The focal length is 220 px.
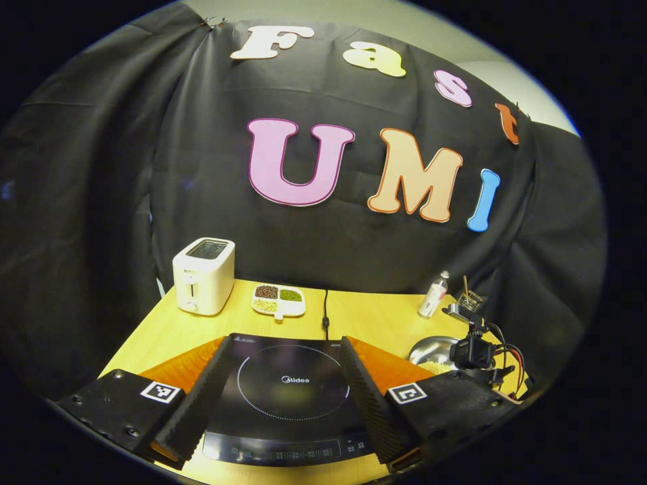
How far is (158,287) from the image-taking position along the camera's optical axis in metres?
0.646

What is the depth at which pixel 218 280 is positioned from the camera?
46.0 centimetres

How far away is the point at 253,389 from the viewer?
25.7cm

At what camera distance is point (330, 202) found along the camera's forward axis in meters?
0.630

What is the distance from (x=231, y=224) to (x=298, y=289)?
32.9 centimetres

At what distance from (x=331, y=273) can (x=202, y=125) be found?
27.84 inches

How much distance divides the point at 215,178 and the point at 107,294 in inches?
22.91

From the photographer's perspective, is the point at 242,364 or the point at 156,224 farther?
the point at 156,224

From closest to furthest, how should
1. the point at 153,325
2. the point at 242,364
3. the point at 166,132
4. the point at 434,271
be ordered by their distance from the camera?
the point at 242,364 → the point at 153,325 → the point at 166,132 → the point at 434,271

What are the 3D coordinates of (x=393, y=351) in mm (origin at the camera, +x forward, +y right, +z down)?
(483, 198, 320)

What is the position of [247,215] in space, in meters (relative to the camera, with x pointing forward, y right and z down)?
(0.627, -0.231, -0.097)

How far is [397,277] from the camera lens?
2.489 feet

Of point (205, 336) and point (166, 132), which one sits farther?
point (166, 132)

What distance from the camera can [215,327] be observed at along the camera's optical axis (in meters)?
0.429

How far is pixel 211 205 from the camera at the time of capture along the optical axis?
0.600 meters

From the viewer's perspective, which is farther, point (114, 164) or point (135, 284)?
point (135, 284)

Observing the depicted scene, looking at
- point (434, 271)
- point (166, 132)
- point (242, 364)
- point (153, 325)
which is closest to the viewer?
point (242, 364)

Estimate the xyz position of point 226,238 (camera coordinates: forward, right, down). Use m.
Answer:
(0.641, -0.311, -0.017)

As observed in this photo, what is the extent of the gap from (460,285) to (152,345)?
111.8 centimetres

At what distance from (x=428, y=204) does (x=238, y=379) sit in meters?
0.732

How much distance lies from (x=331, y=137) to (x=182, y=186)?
494 mm

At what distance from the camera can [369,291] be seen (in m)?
0.768

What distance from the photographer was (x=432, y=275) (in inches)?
30.80
